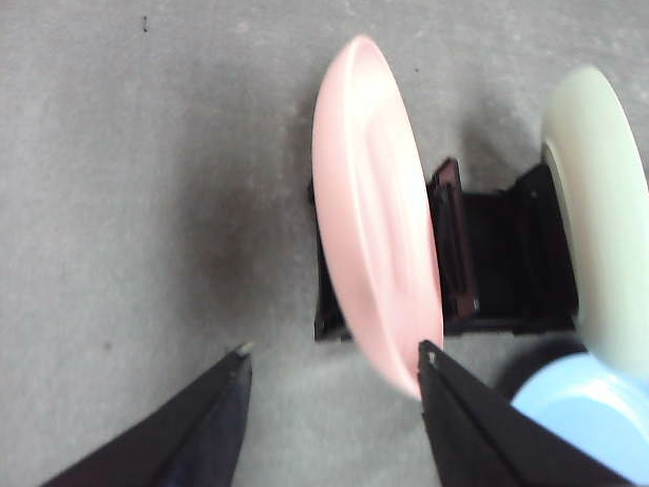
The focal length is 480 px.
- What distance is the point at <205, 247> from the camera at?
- 34.6 cm, roughly.
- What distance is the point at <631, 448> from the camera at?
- 36.4 cm, roughly.
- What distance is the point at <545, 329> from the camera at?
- 37.1 cm, roughly.
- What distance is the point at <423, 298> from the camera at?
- 32.7 cm, roughly.
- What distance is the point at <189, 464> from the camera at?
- 8.3 cm, roughly.
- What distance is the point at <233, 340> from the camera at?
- 33.0 cm, roughly.
